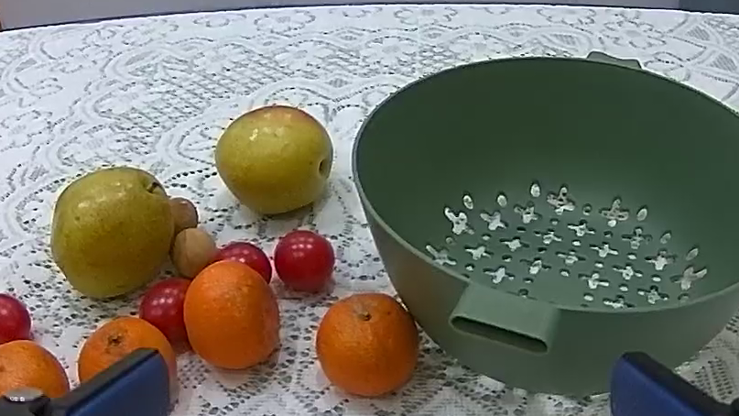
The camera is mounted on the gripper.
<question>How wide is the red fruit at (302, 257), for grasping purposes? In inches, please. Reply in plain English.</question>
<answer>From the image, the width of the red fruit at (302, 257) is estimated at 1.2 in.</answer>
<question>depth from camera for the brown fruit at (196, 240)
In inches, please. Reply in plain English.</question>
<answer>The camera is separated from the brown fruit at (196, 240) by 13.7 in.</answer>
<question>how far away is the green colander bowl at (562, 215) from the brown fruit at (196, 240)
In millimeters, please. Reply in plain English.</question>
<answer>A straight line from the brown fruit at (196, 240) to the green colander bowl at (562, 215) would be 203 mm long.</answer>
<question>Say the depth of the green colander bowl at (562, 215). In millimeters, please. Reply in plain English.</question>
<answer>The green colander bowl at (562, 215) is at a depth of 385 mm.</answer>
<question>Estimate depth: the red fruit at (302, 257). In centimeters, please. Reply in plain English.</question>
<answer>Relative to the camera, the red fruit at (302, 257) sits at a depth of 33.2 cm.</answer>
